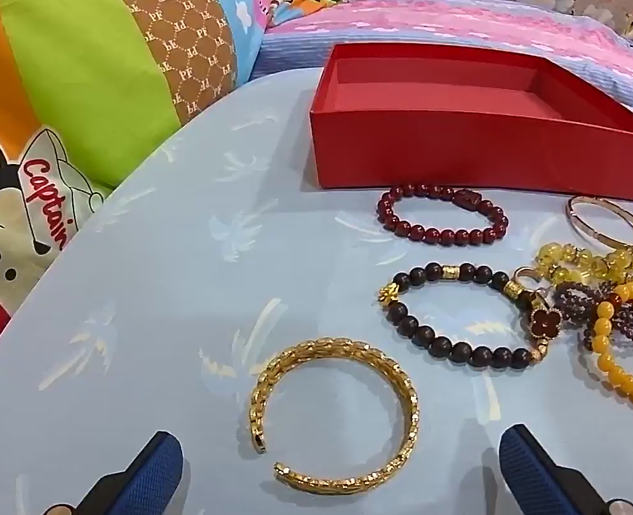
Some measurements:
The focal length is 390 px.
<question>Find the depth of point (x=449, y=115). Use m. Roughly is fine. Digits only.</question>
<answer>0.19</answer>
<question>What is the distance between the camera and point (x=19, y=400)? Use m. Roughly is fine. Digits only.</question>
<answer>0.14</answer>
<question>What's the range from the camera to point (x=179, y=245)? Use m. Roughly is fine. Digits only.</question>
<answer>0.21</answer>
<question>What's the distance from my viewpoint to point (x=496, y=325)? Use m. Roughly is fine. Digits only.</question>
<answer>0.15</answer>
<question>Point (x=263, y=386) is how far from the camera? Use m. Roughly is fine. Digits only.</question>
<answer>0.13</answer>
